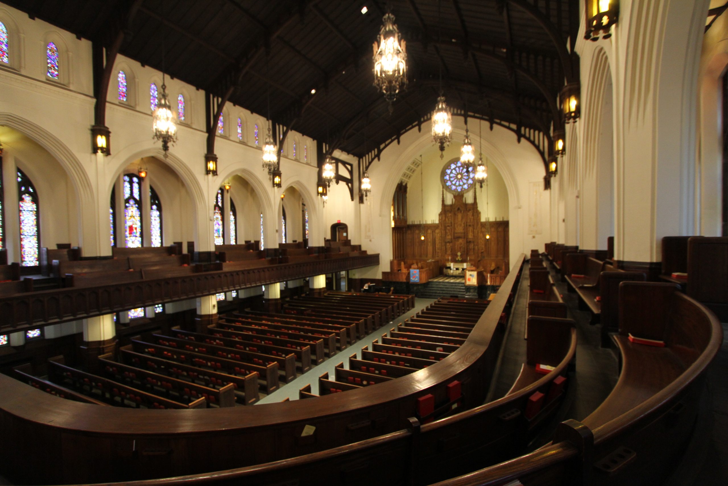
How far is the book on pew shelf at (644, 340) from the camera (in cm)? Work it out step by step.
Edge pixels: (627, 337), (664, 346)
True span ≈ 31.9 cm
Apparent span = √((664 − 627)² + (346 − 337)²) = 38 px
Focal length ≈ 350 px
Distance from the camera = focal length × true span ÷ apparent span = 350 × 31.9 ÷ 38 = 293.8 cm
